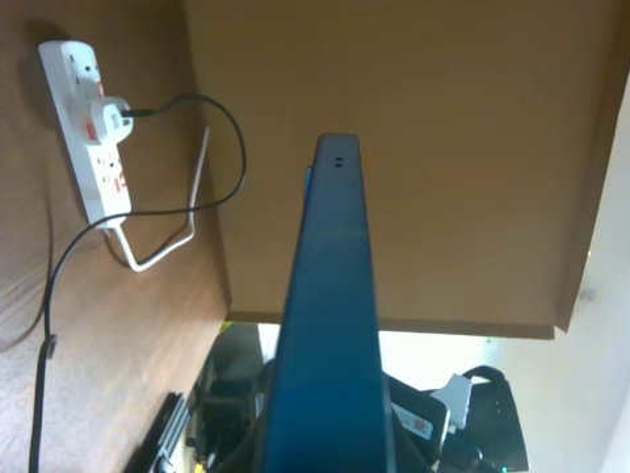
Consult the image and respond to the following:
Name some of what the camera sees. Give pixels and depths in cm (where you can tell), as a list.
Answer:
- outlet [108,166]: 51.9 cm
- phone [328,330]

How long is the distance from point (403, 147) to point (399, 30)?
0.696 ft

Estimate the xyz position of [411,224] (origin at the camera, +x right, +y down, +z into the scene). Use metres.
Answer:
(0.207, -0.027, 0.904)

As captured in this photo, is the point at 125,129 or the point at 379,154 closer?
the point at 125,129

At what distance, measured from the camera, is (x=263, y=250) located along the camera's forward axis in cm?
98.6

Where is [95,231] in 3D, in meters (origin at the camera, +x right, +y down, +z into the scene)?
(-0.268, -0.006, 0.534)

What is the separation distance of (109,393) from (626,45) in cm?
99.2

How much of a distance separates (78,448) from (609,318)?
2861 millimetres

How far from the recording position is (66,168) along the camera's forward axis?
1.593ft

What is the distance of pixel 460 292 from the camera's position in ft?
3.139

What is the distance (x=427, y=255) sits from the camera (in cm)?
93.0

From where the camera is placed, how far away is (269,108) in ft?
2.781

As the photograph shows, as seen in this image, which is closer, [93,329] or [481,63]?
[93,329]

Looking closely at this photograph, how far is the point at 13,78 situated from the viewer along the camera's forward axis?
0.416 metres

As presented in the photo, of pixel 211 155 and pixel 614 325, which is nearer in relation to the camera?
pixel 211 155

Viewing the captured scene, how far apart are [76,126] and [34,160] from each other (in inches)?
2.11

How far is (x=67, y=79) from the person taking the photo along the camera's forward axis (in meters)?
0.453

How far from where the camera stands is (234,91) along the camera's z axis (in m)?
0.845
